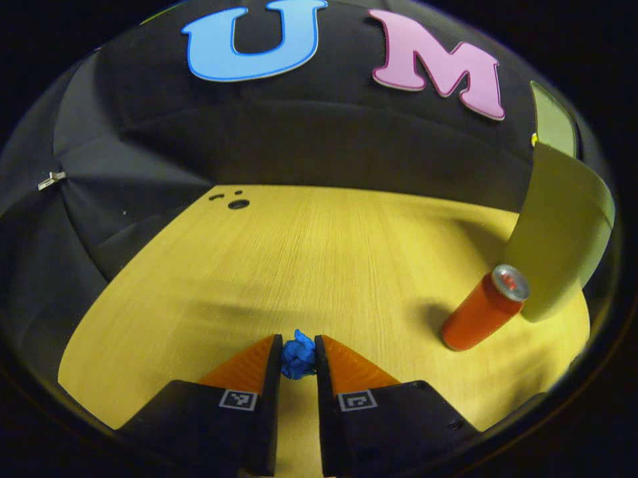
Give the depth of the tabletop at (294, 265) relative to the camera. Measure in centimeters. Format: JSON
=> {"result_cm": 31.6}
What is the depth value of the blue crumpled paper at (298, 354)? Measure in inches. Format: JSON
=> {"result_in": 4.5}
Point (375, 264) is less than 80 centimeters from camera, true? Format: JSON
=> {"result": true}
